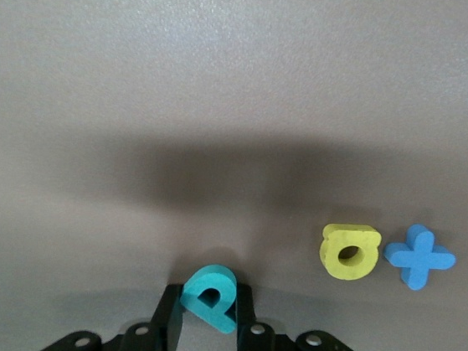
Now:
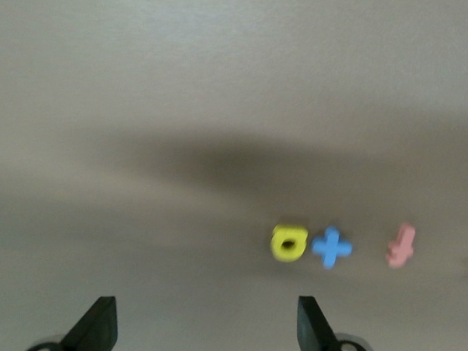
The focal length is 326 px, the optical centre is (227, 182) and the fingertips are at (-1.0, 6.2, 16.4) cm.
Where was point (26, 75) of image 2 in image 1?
out of view
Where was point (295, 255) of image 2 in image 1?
[363, 269]
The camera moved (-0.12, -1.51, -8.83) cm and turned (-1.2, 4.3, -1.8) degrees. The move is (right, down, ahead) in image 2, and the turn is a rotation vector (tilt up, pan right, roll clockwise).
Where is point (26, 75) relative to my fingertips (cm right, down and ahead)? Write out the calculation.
Same point in image 1: out of view, so can't triangulate
Depth: about 19.8 cm
Right of the camera: about -12.4 cm
Down from the camera: about -6.5 cm
Offset = (right, down, depth) - fingertips = (-12.4, -6.5, 19.8) - (-1.0, 6.2, 16.4) = (-11.4, -12.7, 3.4) cm
Would closing now pinch that exact spot? no
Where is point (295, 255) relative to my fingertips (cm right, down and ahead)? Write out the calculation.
Same point in image 1: (363, 269)
Lens distortion: small
With the camera's turn undone = (363, 269) rotated by (1.2, -4.3, 1.8) degrees = (332, 263)
Shift in x = 332 - 295 = 37 px
Pixels from centre = 332 - 227 = 105 px
Depth = (focal length * move right - pixels from centre * move ahead) / shift = (326 * (-0.12) - 105 * (-8.83)) / 37 = (-39.12 - (-927.15)) / 37 = 888.03 / 37 = 24.0 cm
Right of the camera = (x - centre x) * depth / focal length = (295 - 227) * 24.0 / 326 = 5.0 cm
Down from the camera = (y - centre y) * depth / focal length = (255 - 182) * 24.0 / 326 = 5.4 cm
Offset = (right, down, depth) - fingertips = (5.0, 5.4, 24.0) - (-1.0, 6.2, 16.4) = (6.0, -0.8, 7.6) cm
Would closing now pinch that exact spot? no
